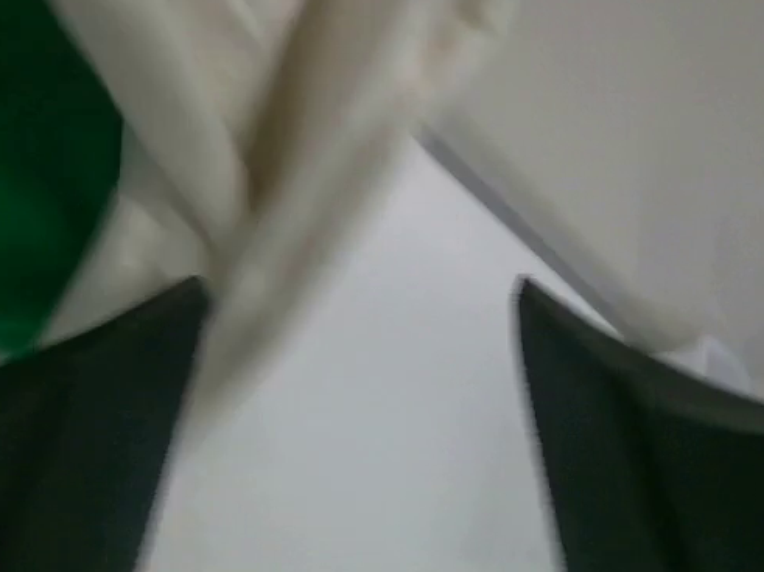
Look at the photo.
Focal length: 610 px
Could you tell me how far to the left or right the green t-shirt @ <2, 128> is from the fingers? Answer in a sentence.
The left/right displacement of the green t-shirt @ <2, 128> relative to the tool tip is 145 mm to the left.
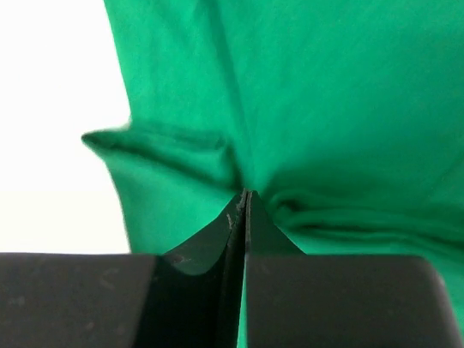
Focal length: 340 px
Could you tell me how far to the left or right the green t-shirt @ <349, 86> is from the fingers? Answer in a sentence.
The left/right displacement of the green t-shirt @ <349, 86> relative to the tool tip is 41 mm to the right.
